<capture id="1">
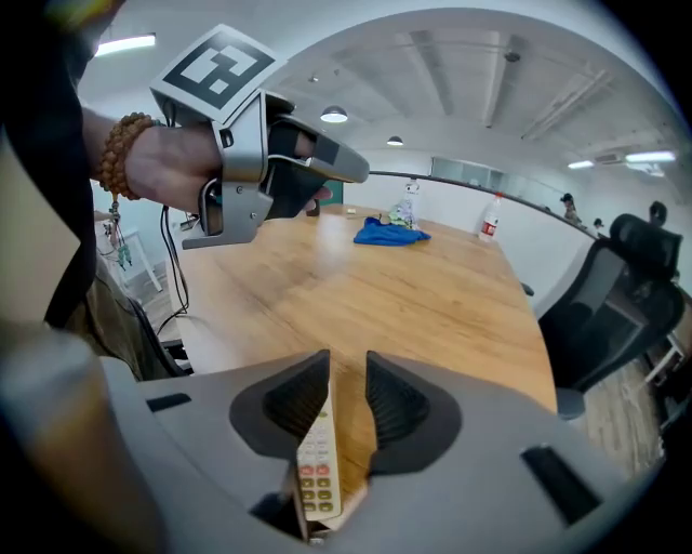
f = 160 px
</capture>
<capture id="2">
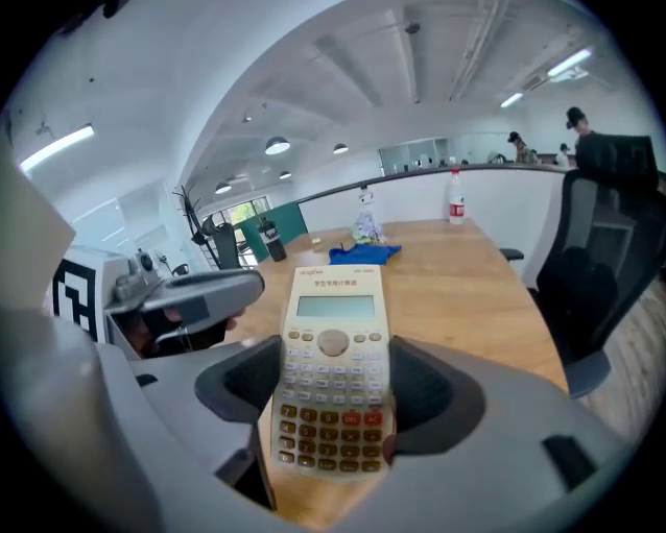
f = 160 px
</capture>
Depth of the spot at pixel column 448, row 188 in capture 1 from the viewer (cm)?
About 66.7 cm.

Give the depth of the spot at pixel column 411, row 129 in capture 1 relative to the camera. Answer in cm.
About 395.7 cm.

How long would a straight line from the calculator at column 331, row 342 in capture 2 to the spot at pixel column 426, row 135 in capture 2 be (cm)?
About 601.2 cm.

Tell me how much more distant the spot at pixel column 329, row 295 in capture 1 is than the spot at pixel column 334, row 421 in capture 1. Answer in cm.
About 15.9 cm.

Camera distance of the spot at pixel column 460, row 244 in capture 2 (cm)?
About 42.2 cm.

